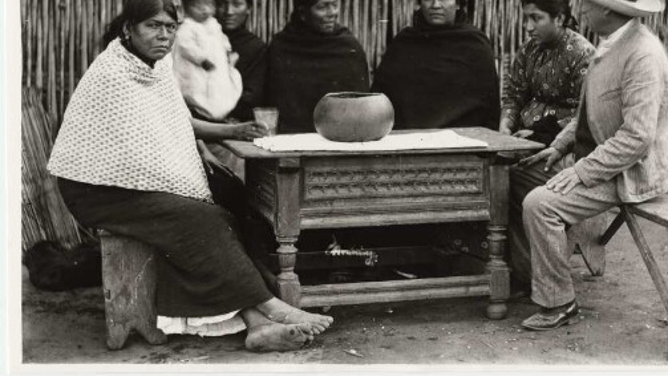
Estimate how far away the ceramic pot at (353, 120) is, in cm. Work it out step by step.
Edges: (313, 117), (394, 117)
True size ≈ 34.9 cm
Apparent size = 394 - 313 = 81 px
Focal length ≈ 1070 px
Distance = focal length · true size / apparent size = 1070 · 34.9 / 81 = 461.0 cm
